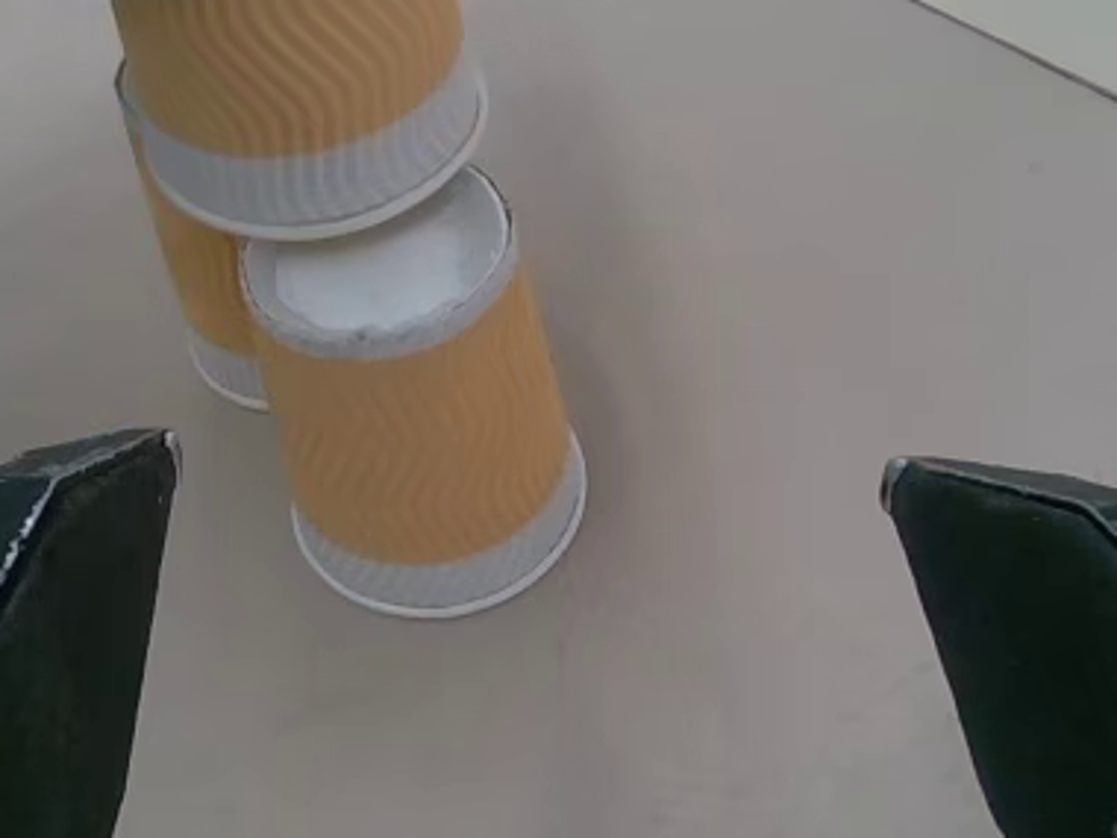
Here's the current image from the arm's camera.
**Question:** I'm about to grab the paper cup at (436,457). How wide is it? [centimetres]
**Answer:** 5.6 cm

**Question:** What's the distance from my viewpoint to the paper cup at (436,457)? [centimetres]
**Answer:** 22.5 cm

